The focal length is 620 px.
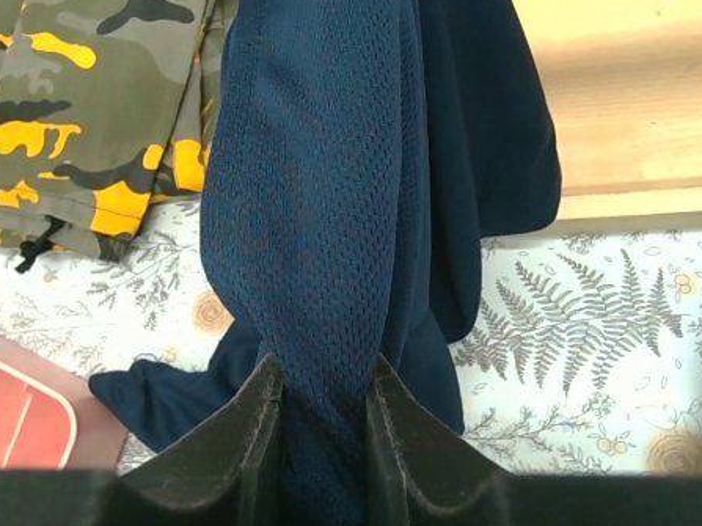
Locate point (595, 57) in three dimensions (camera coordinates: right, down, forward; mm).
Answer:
(180, -151, 463)

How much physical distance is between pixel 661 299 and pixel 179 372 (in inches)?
14.40

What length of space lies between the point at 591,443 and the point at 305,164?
14.81 inches

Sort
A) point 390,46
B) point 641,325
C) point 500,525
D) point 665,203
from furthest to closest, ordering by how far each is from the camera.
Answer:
point 641,325 → point 665,203 → point 390,46 → point 500,525

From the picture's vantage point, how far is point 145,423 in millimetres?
480

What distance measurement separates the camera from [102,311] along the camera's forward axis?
55.3 cm

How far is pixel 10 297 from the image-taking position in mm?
585

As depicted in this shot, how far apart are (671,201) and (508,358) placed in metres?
0.151

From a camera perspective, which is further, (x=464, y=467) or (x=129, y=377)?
(x=129, y=377)

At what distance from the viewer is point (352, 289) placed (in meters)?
0.121

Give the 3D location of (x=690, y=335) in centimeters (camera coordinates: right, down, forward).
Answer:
(23.1, 4.9, 42.2)

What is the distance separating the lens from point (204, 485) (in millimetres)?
71

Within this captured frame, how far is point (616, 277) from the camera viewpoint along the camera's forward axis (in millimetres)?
441

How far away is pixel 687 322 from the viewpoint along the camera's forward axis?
424 millimetres

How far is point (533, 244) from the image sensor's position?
45.9 centimetres

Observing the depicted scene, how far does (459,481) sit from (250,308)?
0.063 metres

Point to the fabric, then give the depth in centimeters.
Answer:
[332,186], 12.6 centimeters

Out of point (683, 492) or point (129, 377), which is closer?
point (683, 492)
